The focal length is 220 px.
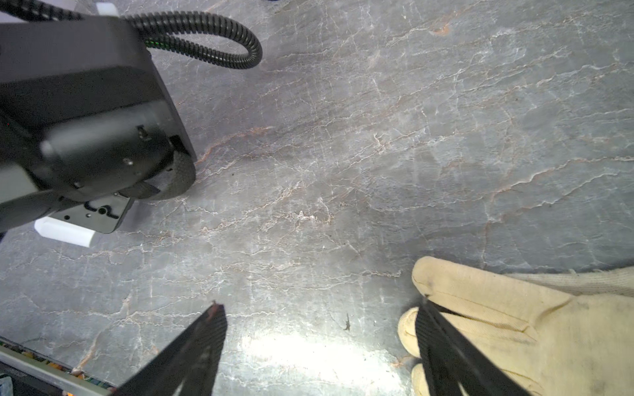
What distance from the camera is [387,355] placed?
19.1cm

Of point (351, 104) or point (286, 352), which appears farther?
point (351, 104)

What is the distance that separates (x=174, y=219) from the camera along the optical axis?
29.2 cm

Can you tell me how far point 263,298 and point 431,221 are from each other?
18.2 cm

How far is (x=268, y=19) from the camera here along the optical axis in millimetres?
337

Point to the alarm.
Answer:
[65, 233]

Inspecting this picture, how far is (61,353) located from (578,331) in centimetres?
54.2

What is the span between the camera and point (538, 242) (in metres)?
0.18

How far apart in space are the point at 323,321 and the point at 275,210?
118mm

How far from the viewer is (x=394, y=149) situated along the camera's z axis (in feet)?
0.76

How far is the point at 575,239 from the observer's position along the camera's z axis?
0.576ft

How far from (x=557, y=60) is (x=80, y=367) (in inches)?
24.38

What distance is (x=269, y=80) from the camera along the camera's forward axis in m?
0.30

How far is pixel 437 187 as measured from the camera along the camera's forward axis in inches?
8.36

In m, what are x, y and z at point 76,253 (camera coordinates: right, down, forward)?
(-0.359, 0.085, 0.329)

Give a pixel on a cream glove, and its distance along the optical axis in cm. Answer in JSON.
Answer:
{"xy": [515, 308], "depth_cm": 16.4}

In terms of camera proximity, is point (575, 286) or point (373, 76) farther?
point (373, 76)

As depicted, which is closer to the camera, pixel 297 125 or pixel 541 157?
pixel 541 157

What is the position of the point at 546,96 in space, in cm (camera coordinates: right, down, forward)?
(21.1, -8.3, 20.5)
